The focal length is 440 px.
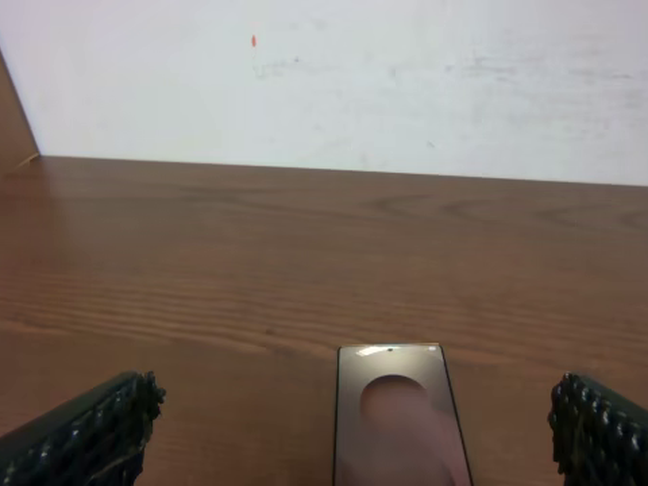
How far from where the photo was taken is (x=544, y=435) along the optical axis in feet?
0.853

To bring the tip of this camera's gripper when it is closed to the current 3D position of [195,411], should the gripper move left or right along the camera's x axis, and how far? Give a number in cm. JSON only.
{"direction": "left", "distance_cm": 8.9}

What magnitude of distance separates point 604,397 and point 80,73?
70.9cm

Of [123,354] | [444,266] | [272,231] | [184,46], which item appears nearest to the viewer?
[123,354]

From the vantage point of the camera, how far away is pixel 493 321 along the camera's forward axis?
344 mm

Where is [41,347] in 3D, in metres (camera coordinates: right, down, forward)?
(-0.212, 0.079, 0.344)

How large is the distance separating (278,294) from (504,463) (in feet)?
0.710

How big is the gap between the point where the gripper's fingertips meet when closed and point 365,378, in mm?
218

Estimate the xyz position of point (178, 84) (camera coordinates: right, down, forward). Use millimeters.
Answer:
(-193, -213, 602)

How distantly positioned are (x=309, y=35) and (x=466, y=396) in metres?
0.453

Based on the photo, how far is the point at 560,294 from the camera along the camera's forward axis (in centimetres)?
36.8

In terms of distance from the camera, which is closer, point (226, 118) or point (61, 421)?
point (61, 421)

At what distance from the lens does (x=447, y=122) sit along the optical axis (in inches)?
22.43

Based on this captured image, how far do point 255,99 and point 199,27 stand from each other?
0.107 meters

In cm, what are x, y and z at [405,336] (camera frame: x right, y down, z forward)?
(6.4, 7.3, 33.6)

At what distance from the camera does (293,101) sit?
0.589m

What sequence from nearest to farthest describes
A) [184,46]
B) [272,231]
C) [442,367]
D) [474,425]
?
[474,425], [442,367], [272,231], [184,46]

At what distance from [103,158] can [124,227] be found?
234 mm

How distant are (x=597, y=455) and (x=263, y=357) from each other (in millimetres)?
267

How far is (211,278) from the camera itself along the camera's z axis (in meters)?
0.409

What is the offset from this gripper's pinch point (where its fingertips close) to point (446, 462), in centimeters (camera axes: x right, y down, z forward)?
(6.5, 9.4, 15.5)

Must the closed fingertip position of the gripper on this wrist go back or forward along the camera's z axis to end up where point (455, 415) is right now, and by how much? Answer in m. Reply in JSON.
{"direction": "forward", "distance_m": 0.180}

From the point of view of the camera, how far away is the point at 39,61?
616mm

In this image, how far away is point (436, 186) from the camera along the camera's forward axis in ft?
1.824

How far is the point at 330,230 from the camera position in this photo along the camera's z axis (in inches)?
18.59

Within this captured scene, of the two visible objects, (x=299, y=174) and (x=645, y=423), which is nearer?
(x=645, y=423)

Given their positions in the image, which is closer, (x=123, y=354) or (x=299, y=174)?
(x=123, y=354)
